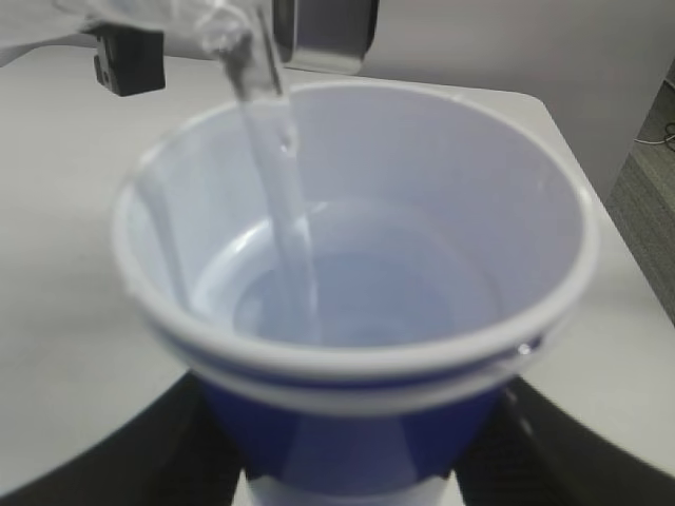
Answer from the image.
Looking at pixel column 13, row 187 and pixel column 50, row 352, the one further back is pixel column 13, row 187.
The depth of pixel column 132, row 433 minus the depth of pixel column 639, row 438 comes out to -17.0 centimeters.
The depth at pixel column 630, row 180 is 155.7 centimeters.
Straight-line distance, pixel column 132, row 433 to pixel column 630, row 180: 174.2 centimeters.
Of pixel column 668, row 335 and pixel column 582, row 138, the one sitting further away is pixel column 582, row 138.
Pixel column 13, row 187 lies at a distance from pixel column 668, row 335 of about 44.0 centimeters.
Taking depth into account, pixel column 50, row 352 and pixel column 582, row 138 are 61.0 centimeters apart.
